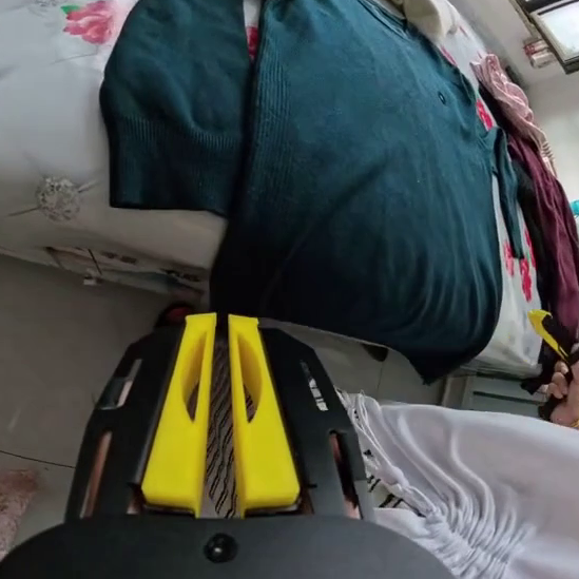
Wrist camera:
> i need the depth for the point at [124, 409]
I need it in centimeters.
approx. 6.8cm
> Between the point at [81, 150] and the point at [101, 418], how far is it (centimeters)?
approx. 16.6cm
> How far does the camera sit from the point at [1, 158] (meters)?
approx. 0.113m
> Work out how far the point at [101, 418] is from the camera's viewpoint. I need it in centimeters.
approx. 6.3cm
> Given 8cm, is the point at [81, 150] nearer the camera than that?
no
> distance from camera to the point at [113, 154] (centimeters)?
approx. 14.8cm
